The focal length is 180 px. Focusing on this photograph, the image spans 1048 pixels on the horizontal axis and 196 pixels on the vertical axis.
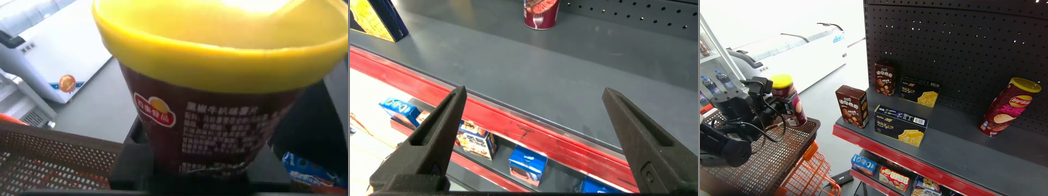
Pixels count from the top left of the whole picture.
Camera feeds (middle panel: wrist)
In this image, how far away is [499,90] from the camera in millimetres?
277

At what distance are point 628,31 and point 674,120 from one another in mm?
229

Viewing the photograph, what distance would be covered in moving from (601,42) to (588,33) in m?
0.04

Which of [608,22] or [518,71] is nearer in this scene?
[518,71]

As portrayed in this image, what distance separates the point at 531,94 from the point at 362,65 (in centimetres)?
32.0

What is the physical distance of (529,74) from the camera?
0.30m

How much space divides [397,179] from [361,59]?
0.38 m

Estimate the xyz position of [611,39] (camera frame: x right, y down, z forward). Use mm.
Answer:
(186, -124, 378)

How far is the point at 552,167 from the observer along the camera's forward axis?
1.798 ft

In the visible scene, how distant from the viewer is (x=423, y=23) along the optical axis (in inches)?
15.04

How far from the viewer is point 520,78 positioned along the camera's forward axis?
295 mm

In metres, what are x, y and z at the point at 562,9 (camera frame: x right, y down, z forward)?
(0.093, -0.212, 0.424)

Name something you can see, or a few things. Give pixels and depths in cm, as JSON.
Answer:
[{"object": "grey shelf deck", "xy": [512, 59], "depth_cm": 32.2}]

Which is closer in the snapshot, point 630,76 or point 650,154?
point 650,154

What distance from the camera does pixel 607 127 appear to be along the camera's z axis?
24.9 cm

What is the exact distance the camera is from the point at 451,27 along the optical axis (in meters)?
0.38

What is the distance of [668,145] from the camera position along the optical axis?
0.266 ft

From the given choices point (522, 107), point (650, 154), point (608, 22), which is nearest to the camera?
point (650, 154)
